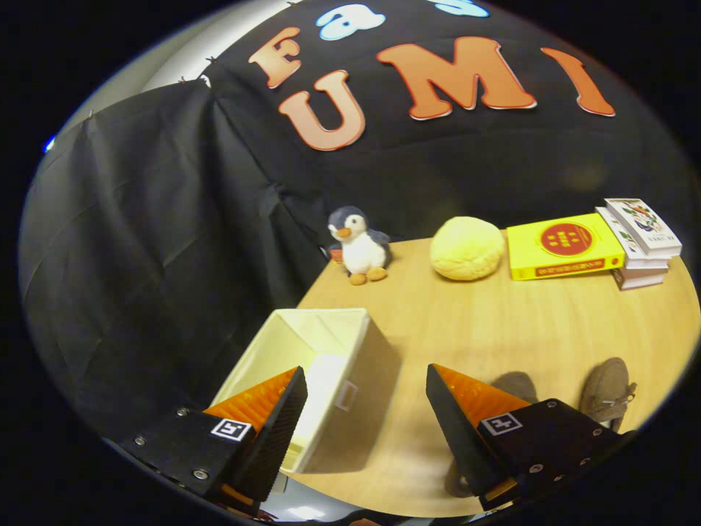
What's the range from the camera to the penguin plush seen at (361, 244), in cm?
62.6 cm

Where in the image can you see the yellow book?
(564, 250)

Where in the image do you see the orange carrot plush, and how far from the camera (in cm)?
The camera can't see the orange carrot plush from here.

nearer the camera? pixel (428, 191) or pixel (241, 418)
pixel (241, 418)

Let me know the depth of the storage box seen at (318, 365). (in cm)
44.8 cm

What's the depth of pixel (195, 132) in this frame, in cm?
75.1 cm

